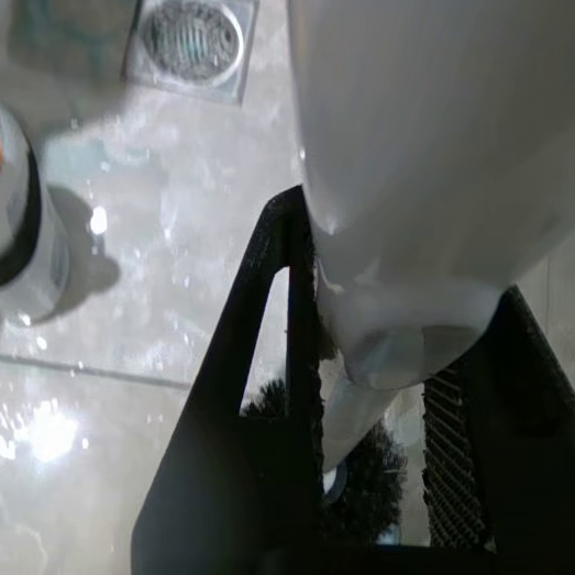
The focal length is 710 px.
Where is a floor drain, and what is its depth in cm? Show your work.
Location: (188, 44)
Endpoints: (135, 25), (247, 51)
Span in pixels = √((247 − 135)² + (51 − 25)²) = 115 px
Real span ≈ 9.7 cm
Distance = focal length × real span / span in pixels = 710 × 9.7 / 115 = 59.9 cm
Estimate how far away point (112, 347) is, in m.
0.52
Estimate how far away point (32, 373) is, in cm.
50.6
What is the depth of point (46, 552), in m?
0.48
